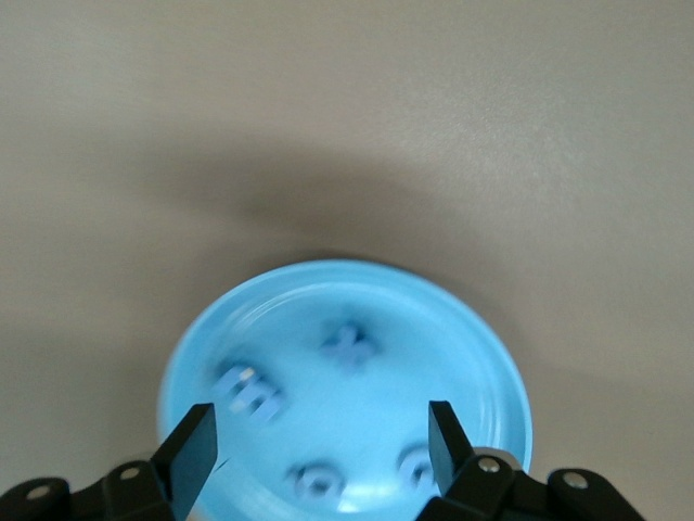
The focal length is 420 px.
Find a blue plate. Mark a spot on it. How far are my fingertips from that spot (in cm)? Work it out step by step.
Where the fingertips would meet: pixel (321, 415), depth ≈ 16.4 cm
Blue plate: pixel (321, 360), depth ≈ 23.7 cm
Forward = object depth − fingertip depth = 23.7 − 16.4 = 7.3 cm
Right of the fingertips ≈ -0.5 cm
Down from the fingertips ≈ -0.4 cm
Total distance = √(forward² + right² + down²) = √(7.3² + (-0.5)² + (-0.4)²) = 7.3 cm
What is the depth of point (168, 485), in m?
0.114
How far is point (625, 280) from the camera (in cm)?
21.3
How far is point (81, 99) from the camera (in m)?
0.222
